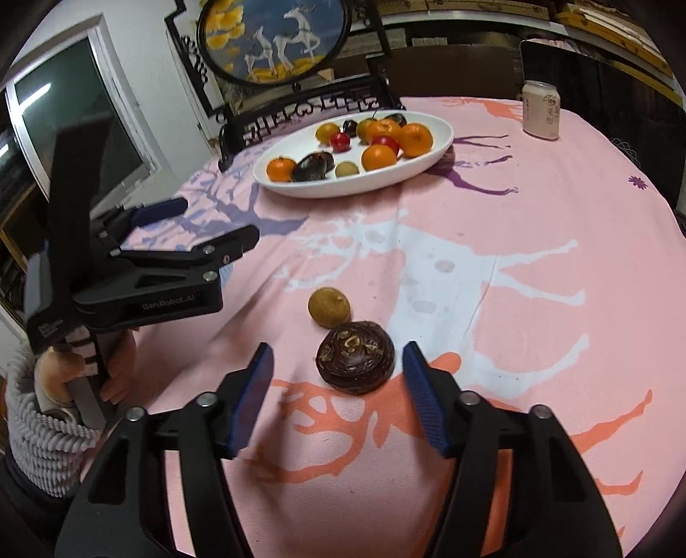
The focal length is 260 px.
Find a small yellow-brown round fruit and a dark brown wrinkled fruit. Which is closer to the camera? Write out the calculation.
Small yellow-brown round fruit: at (329, 306), depth ≈ 15.2 cm
Dark brown wrinkled fruit: at (356, 364), depth ≈ 12.2 cm
Depths: 12.2 < 15.2
Closer to the camera: dark brown wrinkled fruit
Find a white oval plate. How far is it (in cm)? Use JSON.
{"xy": [428, 161], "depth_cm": 22.1}
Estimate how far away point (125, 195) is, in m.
0.961
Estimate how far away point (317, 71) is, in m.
0.401
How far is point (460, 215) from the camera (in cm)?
20.0
